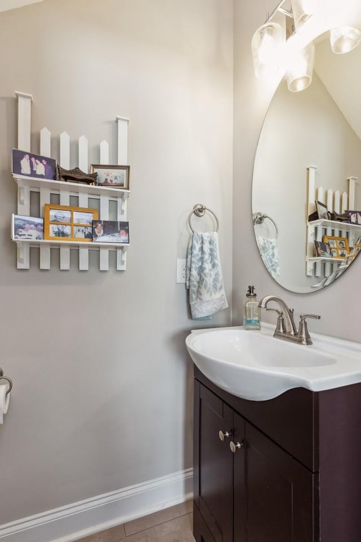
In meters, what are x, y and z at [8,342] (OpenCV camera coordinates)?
(-0.75, 0.31, 1.17)

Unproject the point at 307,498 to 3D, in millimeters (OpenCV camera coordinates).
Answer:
(309, 552, 657)

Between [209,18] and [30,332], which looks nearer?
[30,332]

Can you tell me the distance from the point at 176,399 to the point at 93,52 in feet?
5.96

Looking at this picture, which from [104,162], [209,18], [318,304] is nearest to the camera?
[318,304]

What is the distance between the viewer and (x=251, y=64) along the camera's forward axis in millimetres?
1488

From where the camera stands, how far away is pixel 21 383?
1.19 metres

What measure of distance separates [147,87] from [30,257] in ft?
3.44

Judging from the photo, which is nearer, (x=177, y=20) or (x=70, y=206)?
(x=70, y=206)

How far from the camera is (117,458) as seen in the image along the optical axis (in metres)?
1.36

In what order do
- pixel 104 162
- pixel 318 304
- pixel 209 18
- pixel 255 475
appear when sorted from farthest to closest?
1. pixel 209 18
2. pixel 104 162
3. pixel 318 304
4. pixel 255 475

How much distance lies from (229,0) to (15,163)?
1632 mm

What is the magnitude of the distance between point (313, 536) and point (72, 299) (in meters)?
1.15

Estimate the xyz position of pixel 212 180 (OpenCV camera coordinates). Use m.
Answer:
(0.19, -0.53, 1.59)

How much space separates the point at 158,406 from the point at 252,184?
1.30 metres

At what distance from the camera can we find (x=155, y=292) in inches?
56.7

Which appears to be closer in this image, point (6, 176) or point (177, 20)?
point (6, 176)

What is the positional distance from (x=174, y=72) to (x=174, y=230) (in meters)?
0.86

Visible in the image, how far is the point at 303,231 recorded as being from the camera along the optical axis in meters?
1.13

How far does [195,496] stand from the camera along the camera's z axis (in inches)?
48.9

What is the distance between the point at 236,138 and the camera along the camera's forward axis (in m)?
1.61

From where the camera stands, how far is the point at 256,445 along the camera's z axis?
834 millimetres

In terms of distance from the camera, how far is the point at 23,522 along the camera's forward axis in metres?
1.18
